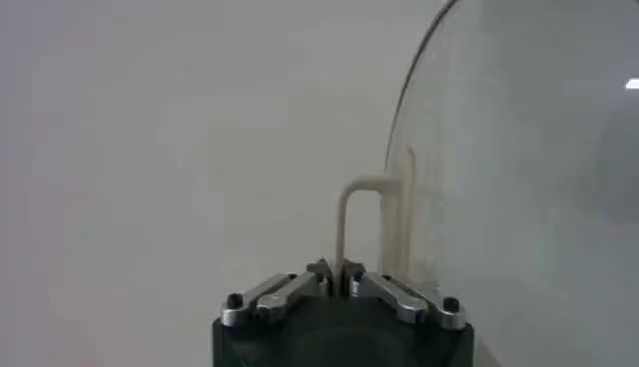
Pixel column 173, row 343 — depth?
63.4 cm or so.
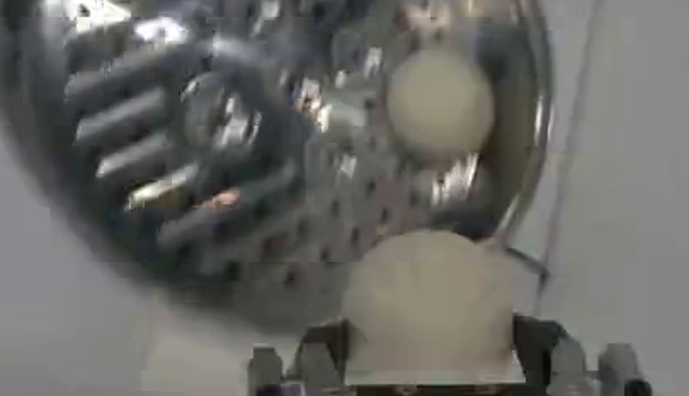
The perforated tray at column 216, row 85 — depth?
33.8 cm or so.
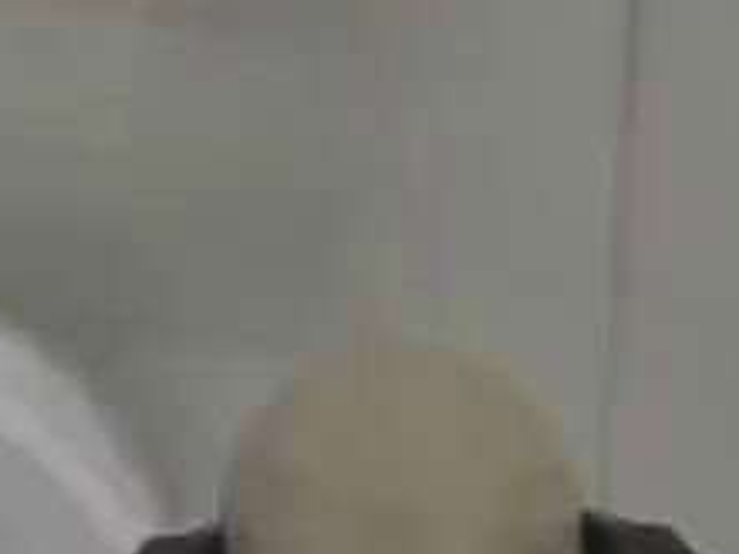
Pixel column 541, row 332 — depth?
53.6 cm or so.
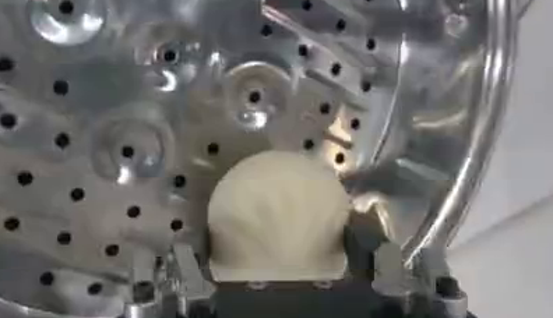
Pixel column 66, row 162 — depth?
21.1 cm or so.
